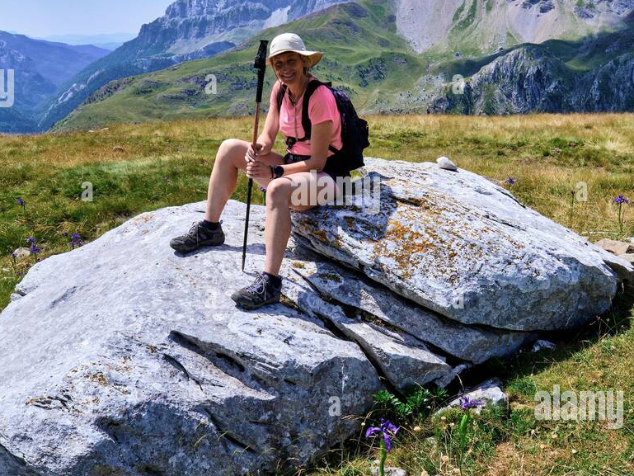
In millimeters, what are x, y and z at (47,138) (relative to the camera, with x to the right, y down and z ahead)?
(-13374, -4973, 28084)

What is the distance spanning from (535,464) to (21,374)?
225 inches

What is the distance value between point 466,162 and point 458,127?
7.47 m

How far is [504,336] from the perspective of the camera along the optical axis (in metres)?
8.04

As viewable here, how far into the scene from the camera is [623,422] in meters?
6.32

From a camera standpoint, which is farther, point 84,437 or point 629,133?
point 629,133

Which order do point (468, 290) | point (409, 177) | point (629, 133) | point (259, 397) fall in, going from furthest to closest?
point (629, 133) → point (409, 177) → point (468, 290) → point (259, 397)

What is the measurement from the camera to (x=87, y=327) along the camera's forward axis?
21.9ft

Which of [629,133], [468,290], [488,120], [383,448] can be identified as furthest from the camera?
[488,120]

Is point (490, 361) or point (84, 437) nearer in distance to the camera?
point (84, 437)

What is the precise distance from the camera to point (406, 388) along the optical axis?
7.27 metres

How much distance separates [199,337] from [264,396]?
1021 millimetres

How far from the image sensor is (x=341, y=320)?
7.59 m

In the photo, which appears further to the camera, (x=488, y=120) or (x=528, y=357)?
(x=488, y=120)

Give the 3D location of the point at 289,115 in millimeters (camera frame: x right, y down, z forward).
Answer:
(-387, -1783, 8058)

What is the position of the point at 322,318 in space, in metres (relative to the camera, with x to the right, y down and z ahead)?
(0.09, 1.10, 7.59)

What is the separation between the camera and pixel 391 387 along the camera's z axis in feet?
24.1

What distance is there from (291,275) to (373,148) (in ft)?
57.5

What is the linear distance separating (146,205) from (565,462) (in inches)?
524

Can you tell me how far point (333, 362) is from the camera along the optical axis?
22.4 feet

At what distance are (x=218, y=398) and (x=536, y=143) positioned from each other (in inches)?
867

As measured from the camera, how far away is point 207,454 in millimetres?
6031

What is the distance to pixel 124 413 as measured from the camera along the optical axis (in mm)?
5663
